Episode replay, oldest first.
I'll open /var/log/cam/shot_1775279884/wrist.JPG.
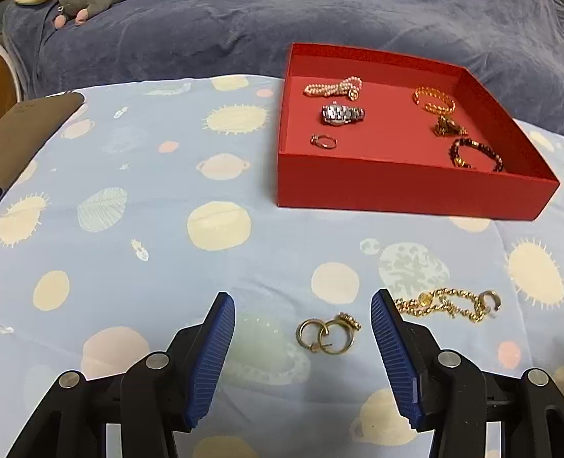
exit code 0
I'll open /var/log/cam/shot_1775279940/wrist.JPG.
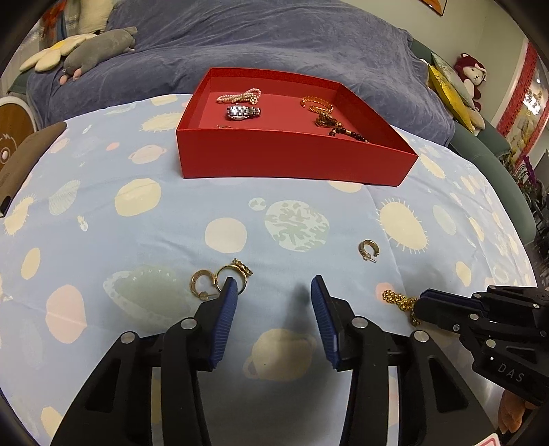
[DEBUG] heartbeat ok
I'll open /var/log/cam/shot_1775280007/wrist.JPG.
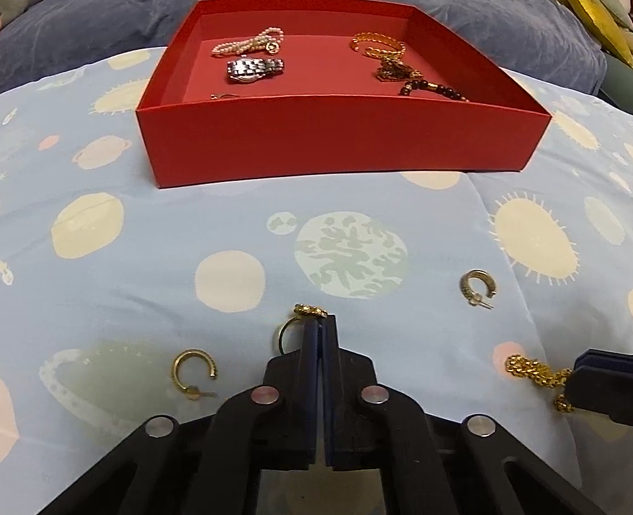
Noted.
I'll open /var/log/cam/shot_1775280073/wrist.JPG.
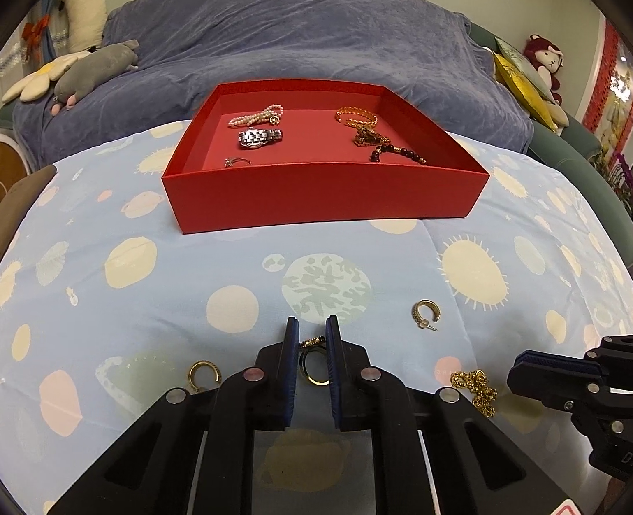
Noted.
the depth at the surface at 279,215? 16.9 cm
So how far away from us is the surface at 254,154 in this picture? 23.6 cm
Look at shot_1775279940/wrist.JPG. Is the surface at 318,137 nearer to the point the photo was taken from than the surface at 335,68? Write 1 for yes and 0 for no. 1
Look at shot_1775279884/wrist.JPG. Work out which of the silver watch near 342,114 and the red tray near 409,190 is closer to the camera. the red tray
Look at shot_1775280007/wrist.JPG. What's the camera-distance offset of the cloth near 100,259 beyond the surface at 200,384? 2.5 cm
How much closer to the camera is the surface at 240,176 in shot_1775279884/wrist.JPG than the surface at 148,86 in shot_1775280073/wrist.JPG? 26.8 cm
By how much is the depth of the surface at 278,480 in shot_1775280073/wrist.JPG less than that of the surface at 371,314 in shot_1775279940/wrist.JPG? 5.0 cm
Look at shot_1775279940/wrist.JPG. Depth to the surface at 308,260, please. 14.9 cm
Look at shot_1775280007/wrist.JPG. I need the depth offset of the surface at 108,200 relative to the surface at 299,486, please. 6.3 cm
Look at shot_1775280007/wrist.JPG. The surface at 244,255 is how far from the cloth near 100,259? 7.1 cm
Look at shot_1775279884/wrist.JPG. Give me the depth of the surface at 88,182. 24.6 cm
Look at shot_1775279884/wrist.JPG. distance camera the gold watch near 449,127 29.6 cm
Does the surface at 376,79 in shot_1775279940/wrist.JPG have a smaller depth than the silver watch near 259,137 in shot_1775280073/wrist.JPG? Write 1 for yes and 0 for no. 0
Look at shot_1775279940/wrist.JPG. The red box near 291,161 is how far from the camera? 17.9 cm
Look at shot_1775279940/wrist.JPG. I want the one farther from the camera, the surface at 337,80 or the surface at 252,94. the surface at 337,80
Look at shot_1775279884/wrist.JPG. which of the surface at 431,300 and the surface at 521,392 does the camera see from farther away the surface at 431,300
